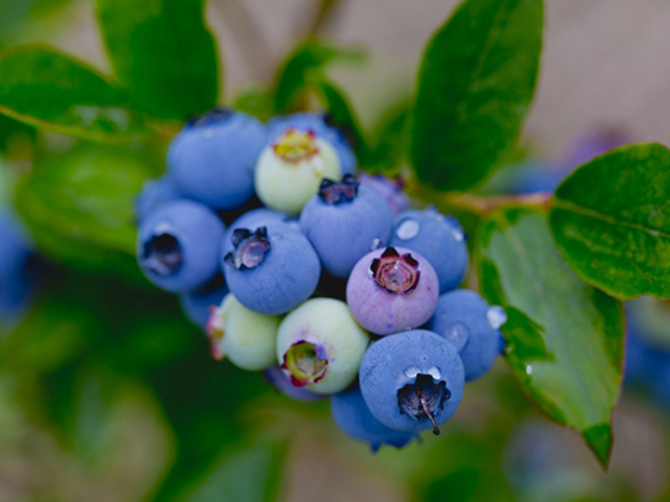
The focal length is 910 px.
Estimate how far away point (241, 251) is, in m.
0.121
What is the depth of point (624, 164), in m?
0.131
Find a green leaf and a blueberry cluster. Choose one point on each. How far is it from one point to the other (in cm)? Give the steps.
Green leaf: at (554, 326), depth ≈ 13.4 cm
Blueberry cluster: at (316, 272), depth ≈ 12.3 cm
Offset across the image ≈ 3.6 cm
Depth offset = 13.4 − 12.3 = 1.1 cm
Distance = √(offset across the image² + depth offset²) = √(3.6² + 1.1²) = 3.8 cm
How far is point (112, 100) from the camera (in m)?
0.151
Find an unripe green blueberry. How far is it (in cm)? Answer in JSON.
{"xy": [321, 345], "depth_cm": 12.0}
